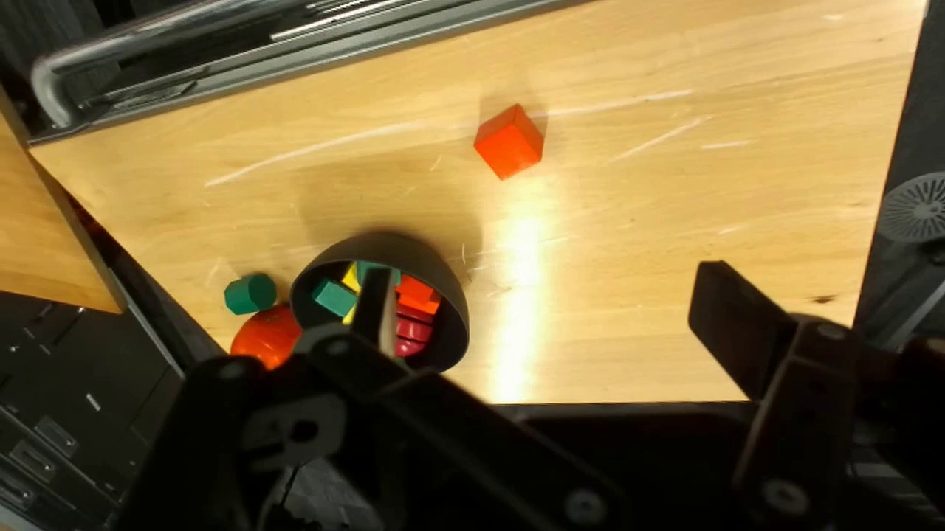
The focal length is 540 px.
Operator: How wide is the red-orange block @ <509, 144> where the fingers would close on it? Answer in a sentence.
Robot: I'd say 4.5 cm.
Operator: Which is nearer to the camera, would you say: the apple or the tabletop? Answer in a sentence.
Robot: That's the tabletop.
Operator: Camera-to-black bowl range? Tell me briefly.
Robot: Estimated at 48.6 cm.
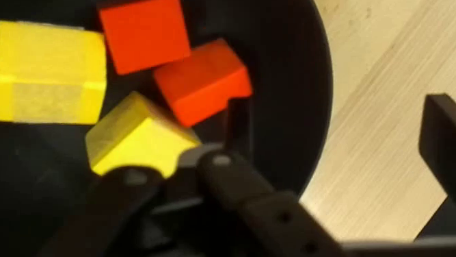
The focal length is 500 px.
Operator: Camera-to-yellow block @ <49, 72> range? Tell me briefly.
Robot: Estimated at 20.1 cm.
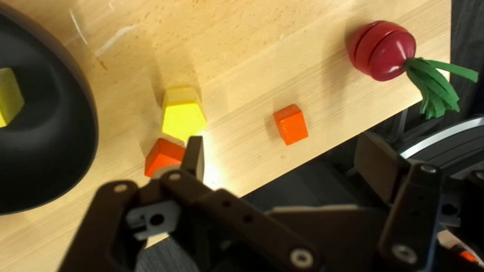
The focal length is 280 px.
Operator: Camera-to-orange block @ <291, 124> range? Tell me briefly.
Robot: Estimated at 31.1 cm.
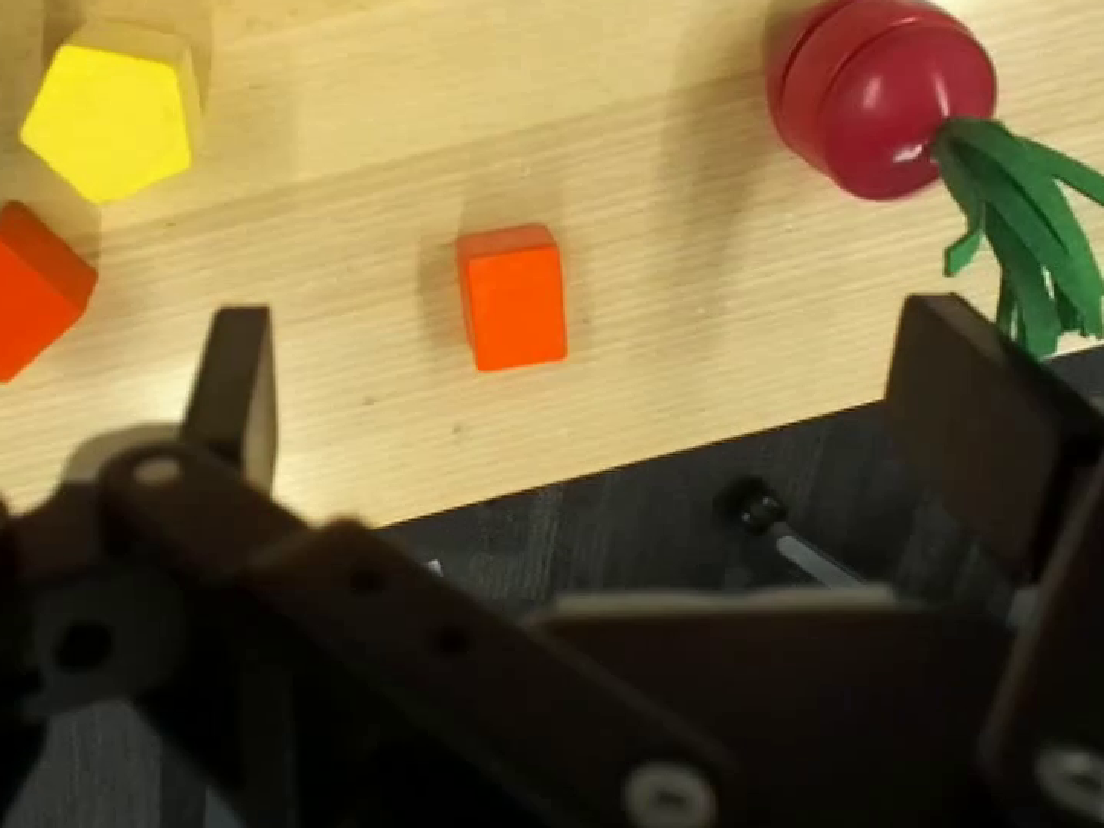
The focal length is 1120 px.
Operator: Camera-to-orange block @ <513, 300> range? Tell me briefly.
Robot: Estimated at 34.0 cm.
